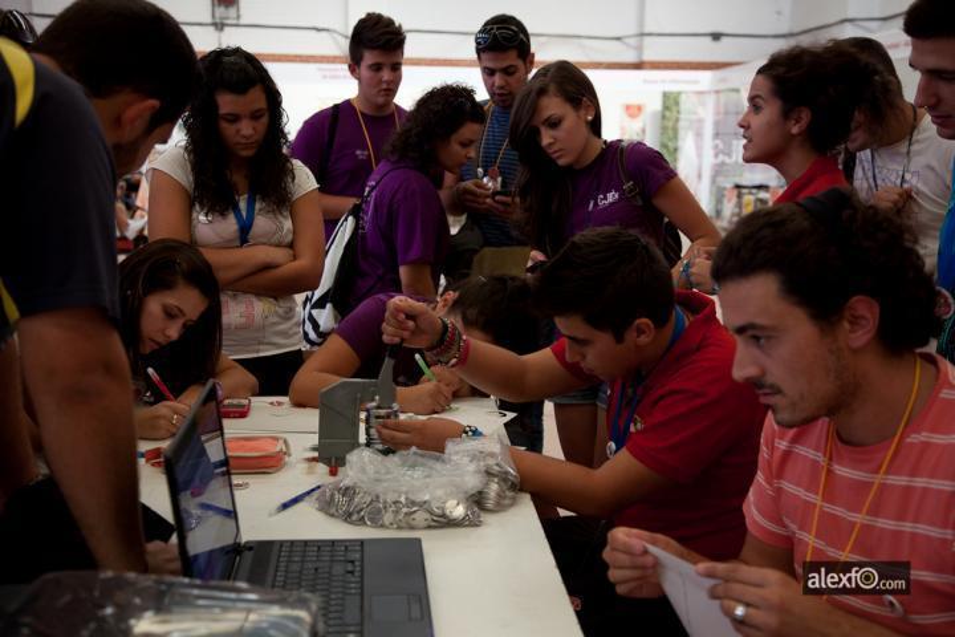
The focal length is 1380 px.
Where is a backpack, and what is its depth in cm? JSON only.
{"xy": [336, 275], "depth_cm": 322.7}
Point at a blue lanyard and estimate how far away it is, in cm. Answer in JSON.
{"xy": [634, 393], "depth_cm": 228.8}
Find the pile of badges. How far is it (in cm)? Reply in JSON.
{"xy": [397, 510], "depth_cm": 208.8}
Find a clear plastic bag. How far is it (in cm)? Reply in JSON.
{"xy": [405, 490], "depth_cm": 212.3}
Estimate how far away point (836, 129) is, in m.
2.588
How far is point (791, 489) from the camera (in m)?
1.889
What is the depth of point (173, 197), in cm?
283.1
